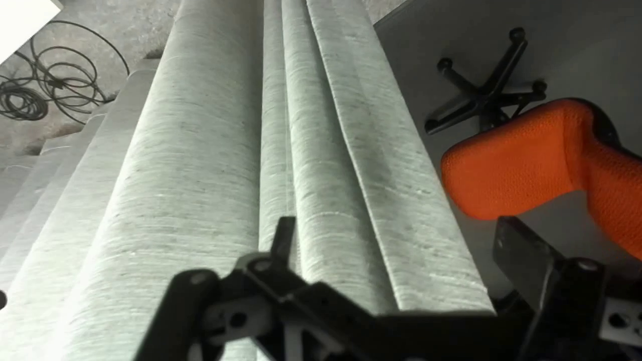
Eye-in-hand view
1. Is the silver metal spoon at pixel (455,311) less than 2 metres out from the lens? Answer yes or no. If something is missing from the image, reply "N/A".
N/A
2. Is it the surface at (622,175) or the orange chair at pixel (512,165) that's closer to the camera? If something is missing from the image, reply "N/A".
Comparing how far the surface at (622,175) and the orange chair at pixel (512,165) are from the camera, the nearer is the surface at (622,175).
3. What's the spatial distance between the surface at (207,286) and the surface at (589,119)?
The real-world distance between the surface at (207,286) and the surface at (589,119) is approximately 1.461 metres.
